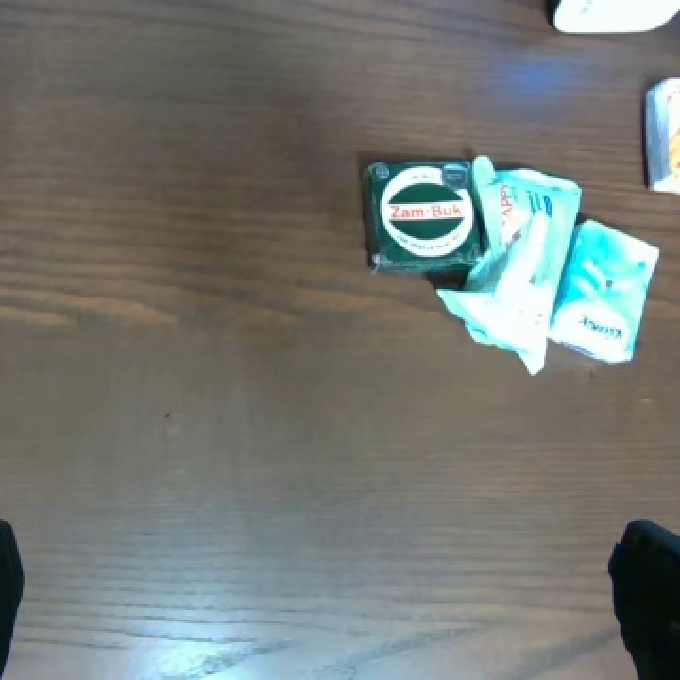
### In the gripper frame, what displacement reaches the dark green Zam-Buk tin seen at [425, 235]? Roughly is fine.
0.07 metres to the right / 0.03 metres down / 0.28 metres forward.

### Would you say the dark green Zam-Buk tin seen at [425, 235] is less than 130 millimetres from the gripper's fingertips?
No.

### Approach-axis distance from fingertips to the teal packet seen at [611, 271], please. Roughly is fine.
About 0.27 metres.

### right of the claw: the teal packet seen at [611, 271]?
Yes.

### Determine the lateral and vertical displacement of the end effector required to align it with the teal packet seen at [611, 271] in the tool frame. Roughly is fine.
0.18 metres to the right / 0.05 metres down.

